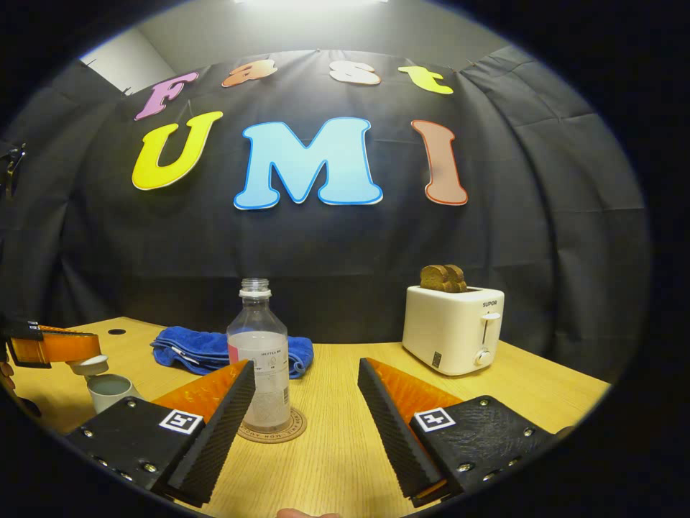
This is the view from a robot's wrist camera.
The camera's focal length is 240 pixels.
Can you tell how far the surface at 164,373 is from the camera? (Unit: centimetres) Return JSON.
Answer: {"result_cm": 25.2}
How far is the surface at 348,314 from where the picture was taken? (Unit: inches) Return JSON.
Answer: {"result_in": 20.1}
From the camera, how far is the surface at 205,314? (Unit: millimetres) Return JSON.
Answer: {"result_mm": 491}
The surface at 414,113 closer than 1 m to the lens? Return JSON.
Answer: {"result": true}
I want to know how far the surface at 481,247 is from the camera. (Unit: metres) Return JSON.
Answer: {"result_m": 0.531}
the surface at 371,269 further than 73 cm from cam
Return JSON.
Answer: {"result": false}
